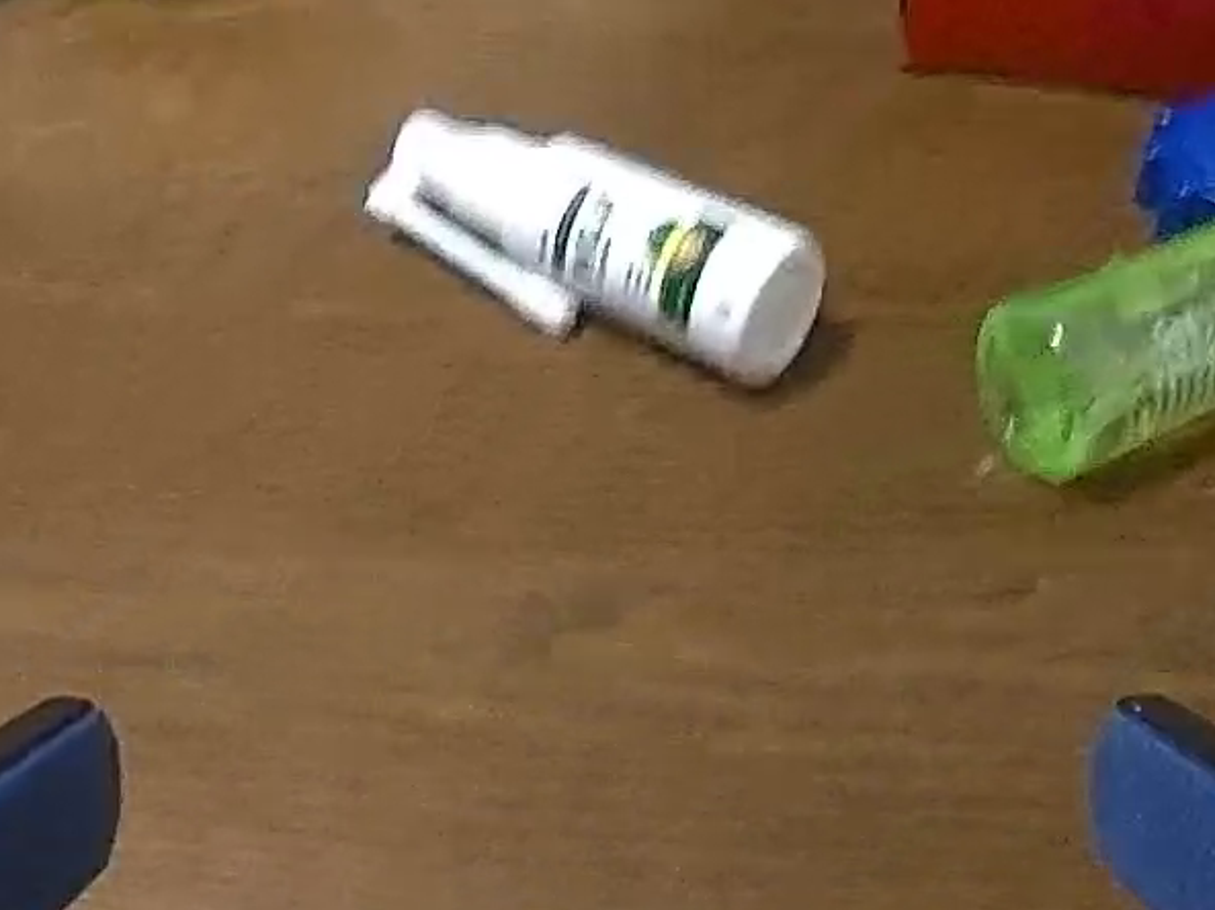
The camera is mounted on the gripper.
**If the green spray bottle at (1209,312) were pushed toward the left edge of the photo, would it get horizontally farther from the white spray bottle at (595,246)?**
no

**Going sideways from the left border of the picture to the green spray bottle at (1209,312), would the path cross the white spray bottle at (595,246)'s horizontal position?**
yes

